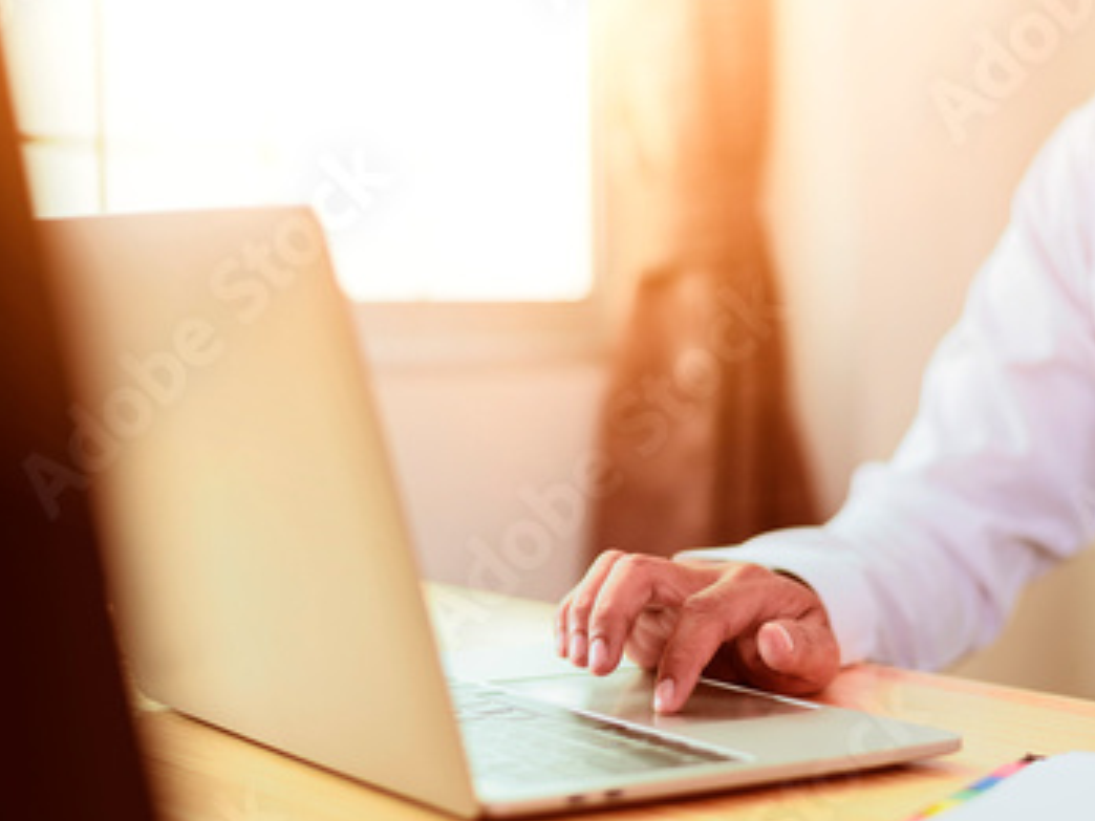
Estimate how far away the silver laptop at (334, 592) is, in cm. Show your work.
Opposite edges: (54, 219), (760, 785)
Real size: about 37.6 cm
Size in the image = sqrt((760 - 54)^2 + (785 - 219)^2) = 905 px
Focal length: about 1560 px
Depth = focal length * real size / size in the image = 1560 * 37.6 / 905 = 64.8 cm
